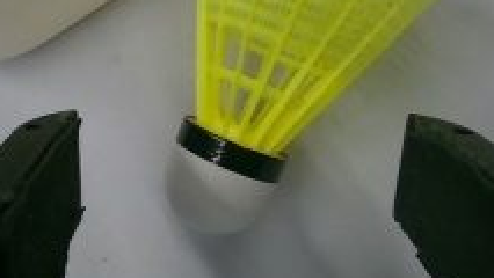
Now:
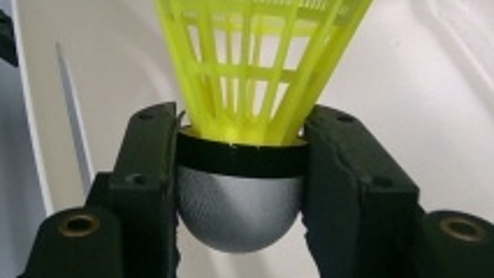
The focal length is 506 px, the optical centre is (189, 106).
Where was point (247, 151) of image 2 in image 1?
moved
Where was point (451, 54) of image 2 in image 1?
out of view
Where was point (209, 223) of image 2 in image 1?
moved
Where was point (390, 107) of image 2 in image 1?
out of view
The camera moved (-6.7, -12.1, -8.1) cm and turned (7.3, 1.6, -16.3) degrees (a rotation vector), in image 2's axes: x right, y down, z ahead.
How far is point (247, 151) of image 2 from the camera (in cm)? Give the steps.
Same point in image 1: it moved, so can't triangulate
Depth by eye ≈ 8.9 cm
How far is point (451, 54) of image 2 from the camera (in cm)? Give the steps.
Same point in image 1: out of view, so can't triangulate
Depth by eye ≈ 30.6 cm
